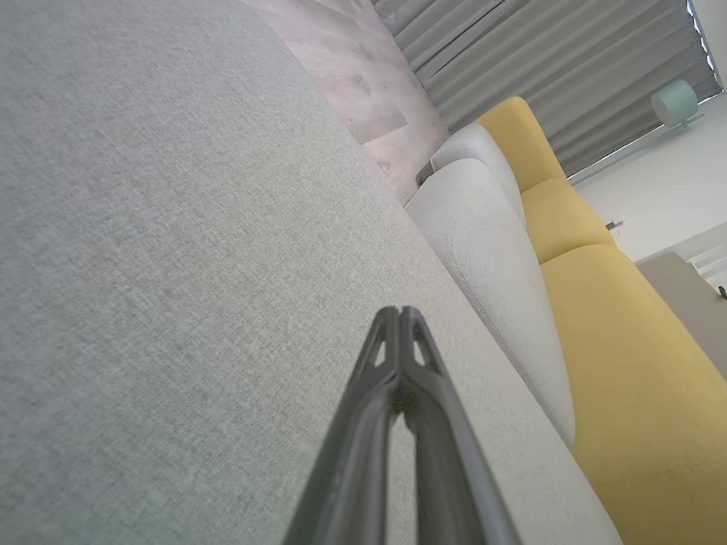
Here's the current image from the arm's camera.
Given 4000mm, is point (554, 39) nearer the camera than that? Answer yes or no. yes
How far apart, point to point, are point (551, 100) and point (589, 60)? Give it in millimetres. 391mm
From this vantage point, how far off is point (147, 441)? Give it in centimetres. 12.5cm
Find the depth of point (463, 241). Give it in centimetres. 69.2cm
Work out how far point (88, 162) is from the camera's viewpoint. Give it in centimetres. 15.5cm
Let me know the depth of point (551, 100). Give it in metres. 3.068m
